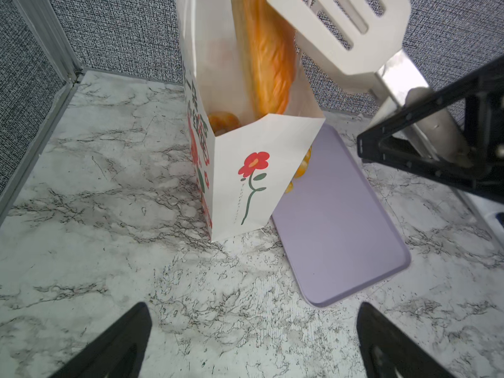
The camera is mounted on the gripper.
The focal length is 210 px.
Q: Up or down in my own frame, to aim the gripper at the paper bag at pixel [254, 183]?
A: down
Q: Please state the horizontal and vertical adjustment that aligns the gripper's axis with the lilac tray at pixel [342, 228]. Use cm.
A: right 20.1, then down 18.1
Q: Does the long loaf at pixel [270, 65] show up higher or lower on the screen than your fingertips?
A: higher
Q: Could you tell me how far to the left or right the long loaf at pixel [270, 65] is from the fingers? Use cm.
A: right 1.8
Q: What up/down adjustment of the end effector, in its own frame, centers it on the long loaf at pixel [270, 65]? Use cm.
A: up 9.7
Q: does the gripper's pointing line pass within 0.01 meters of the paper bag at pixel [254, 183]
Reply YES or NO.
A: NO
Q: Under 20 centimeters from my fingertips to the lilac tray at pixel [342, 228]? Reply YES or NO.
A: NO
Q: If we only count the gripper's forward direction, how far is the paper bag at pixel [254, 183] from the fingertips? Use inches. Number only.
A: 7.3
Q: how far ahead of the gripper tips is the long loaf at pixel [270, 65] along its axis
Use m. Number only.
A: 0.136
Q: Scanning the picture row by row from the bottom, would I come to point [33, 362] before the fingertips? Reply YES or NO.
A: YES
